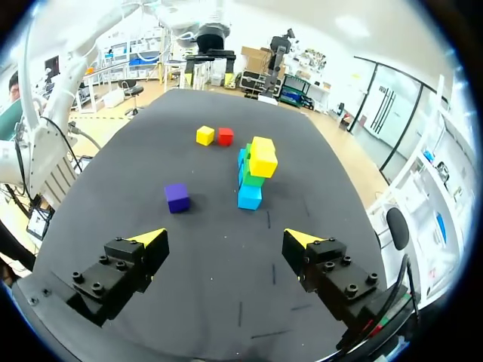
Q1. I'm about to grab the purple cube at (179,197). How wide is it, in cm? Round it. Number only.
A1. 3

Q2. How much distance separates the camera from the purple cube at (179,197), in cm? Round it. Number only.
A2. 21

